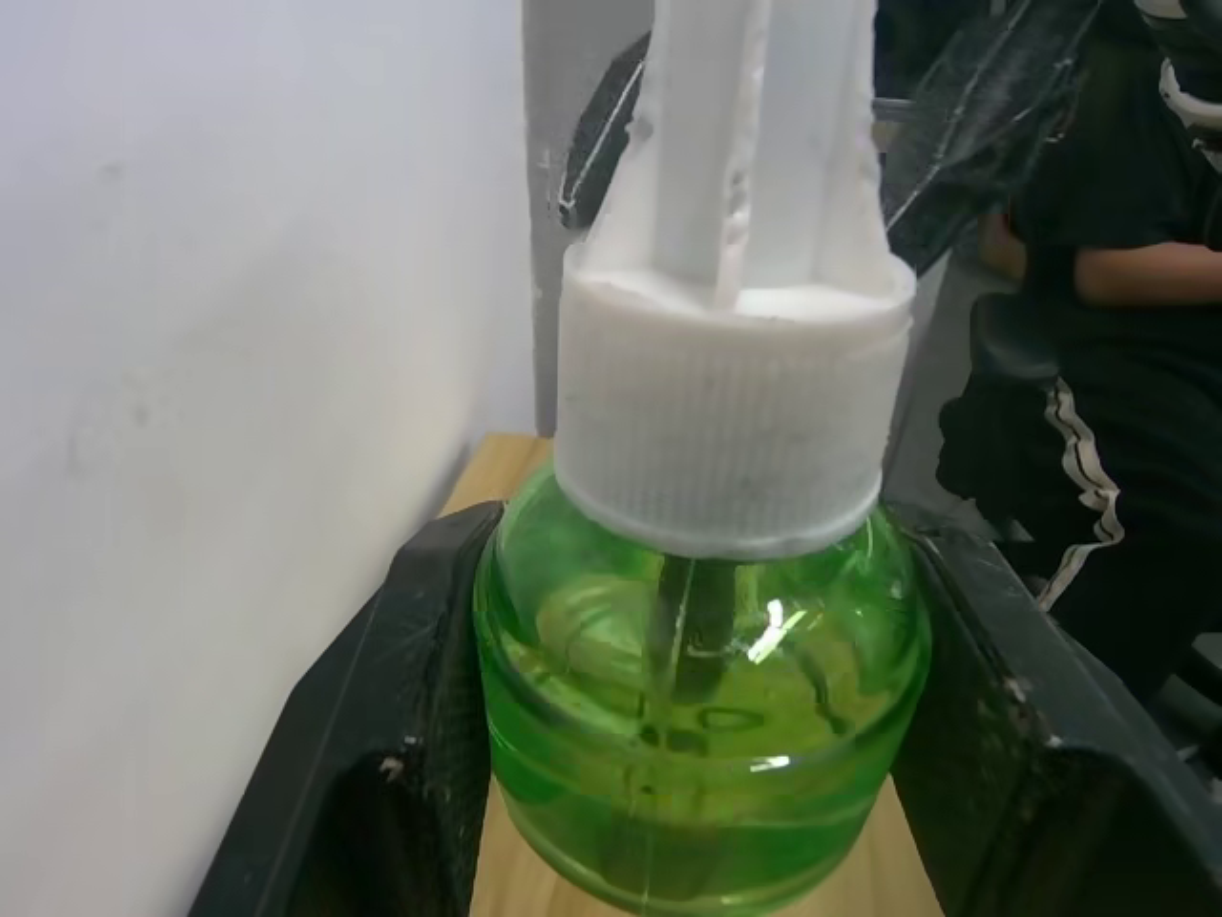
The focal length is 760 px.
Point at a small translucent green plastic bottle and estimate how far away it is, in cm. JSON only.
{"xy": [646, 725], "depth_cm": 6.4}
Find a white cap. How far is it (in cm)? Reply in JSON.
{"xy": [736, 323], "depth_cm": 5.5}
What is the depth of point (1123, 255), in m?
0.867
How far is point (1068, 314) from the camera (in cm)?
92.0
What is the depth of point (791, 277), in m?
0.058
